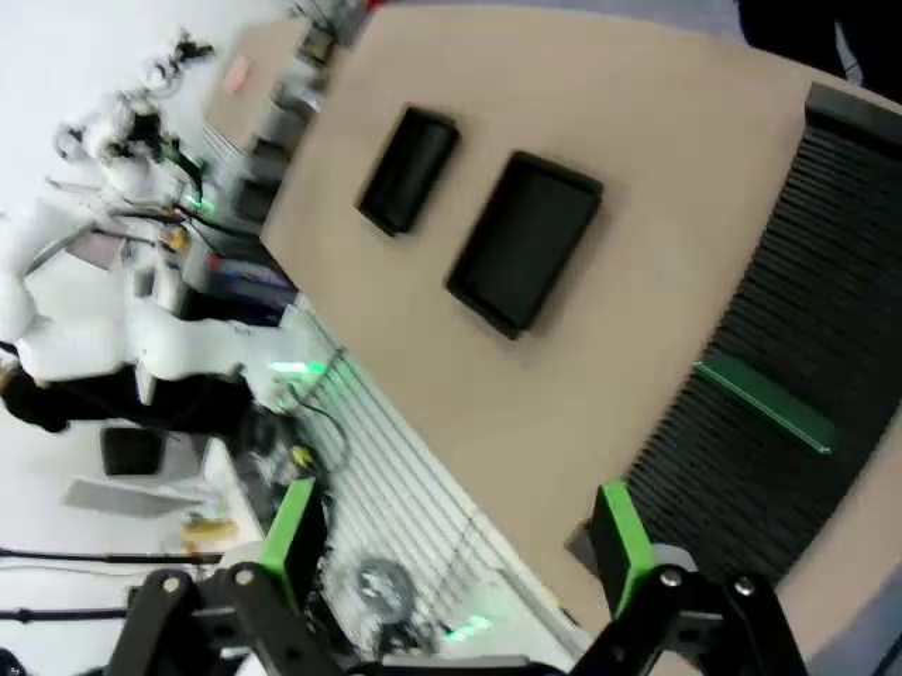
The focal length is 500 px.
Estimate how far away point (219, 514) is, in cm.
127.6
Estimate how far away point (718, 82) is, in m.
0.418
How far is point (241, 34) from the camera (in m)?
2.163
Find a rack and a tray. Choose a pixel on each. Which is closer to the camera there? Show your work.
Rack: at (833, 282), depth ≈ 32.2 cm
Tray: at (524, 238), depth ≈ 57.3 cm
Compare the depths: 32.2 < 57.3
Answer: rack
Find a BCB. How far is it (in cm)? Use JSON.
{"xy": [760, 402], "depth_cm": 33.6}
